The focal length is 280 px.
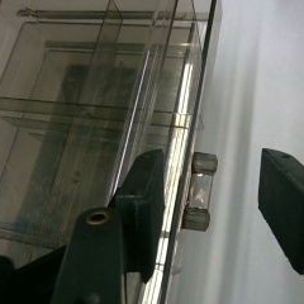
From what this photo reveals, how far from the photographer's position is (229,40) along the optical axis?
243mm

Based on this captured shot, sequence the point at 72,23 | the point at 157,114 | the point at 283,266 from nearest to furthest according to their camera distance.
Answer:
the point at 157,114, the point at 283,266, the point at 72,23

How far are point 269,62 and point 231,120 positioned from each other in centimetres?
6.3

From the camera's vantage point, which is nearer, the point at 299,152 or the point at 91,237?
the point at 91,237

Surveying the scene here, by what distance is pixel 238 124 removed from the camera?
216mm

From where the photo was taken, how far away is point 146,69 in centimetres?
12.9

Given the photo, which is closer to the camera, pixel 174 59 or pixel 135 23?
pixel 174 59

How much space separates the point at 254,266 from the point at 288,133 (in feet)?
0.337

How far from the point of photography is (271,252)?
7.15 inches

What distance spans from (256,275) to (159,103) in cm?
13.4

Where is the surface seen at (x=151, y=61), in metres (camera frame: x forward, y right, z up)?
(0.130, 0.000, 0.042)

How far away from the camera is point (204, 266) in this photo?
0.629 ft

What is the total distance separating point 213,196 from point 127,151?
0.407 feet

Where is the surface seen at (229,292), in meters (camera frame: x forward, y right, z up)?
(0.182, 0.053, -0.096)

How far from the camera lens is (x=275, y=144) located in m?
0.203

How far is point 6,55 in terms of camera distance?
20.0cm

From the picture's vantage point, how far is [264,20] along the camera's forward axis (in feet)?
0.786
